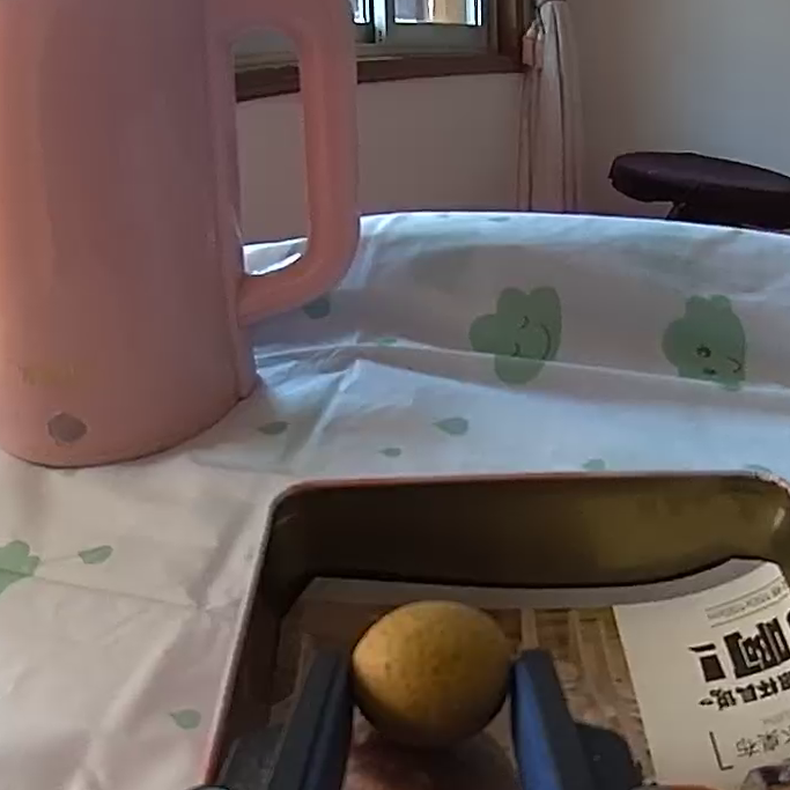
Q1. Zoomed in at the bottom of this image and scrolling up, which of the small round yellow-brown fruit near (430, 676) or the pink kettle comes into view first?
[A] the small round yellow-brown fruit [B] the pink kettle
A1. A

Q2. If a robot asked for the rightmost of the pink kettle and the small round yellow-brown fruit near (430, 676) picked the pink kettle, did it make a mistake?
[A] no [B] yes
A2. B

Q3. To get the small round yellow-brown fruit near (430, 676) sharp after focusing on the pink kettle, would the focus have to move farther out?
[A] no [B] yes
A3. A

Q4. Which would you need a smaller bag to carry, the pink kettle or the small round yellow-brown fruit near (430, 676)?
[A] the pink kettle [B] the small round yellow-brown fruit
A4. B

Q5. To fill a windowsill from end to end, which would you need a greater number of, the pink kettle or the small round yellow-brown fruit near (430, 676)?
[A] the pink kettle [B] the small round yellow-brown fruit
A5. B

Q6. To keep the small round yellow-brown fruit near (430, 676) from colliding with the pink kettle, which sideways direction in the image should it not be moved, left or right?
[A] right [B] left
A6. B

